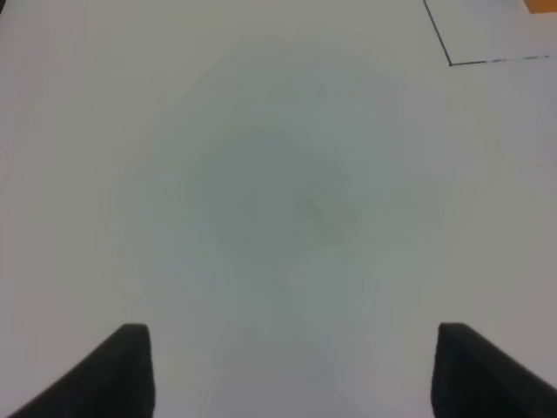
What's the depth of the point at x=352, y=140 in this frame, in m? 0.445 metres
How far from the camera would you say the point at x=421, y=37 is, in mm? 517 millimetres
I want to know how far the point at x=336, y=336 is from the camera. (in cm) 34.9 centimetres
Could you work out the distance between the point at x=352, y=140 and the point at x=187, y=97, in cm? 15.4 centimetres
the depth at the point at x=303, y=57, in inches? 19.9 inches
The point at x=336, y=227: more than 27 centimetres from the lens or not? yes
